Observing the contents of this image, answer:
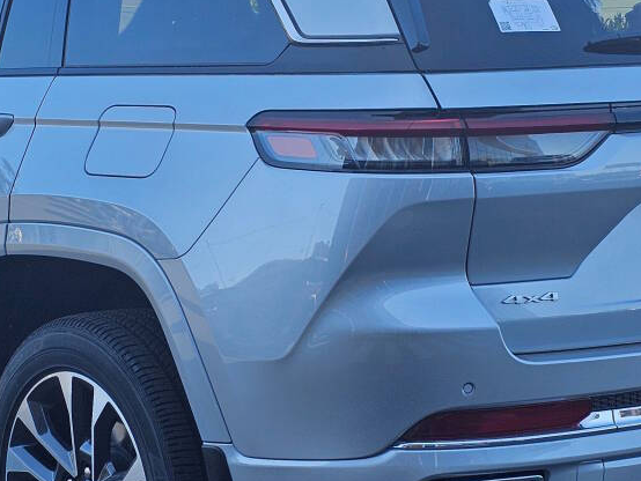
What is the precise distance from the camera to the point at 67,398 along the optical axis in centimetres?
385

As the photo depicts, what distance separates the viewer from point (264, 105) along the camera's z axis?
134 inches

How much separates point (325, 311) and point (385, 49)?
0.53 metres

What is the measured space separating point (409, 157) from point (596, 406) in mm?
638

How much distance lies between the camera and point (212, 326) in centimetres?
344

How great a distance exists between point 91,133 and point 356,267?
2.77 ft

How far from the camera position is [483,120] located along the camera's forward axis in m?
3.26

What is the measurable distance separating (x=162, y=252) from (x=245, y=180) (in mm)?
264

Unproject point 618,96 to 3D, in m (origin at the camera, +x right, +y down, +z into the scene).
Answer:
(0.59, -0.29, 3.41)

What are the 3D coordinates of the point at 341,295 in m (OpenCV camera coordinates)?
(0.04, 0.11, 3.27)

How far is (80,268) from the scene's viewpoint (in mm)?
3903

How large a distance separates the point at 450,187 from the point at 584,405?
0.53 metres

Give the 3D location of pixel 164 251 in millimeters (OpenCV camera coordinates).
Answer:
(-324, 23, 3513)

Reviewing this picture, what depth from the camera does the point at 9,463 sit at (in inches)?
159

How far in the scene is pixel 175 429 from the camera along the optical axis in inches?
141

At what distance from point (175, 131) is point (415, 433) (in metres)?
0.83

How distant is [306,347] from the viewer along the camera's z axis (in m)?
3.30

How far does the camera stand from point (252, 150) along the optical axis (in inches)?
134
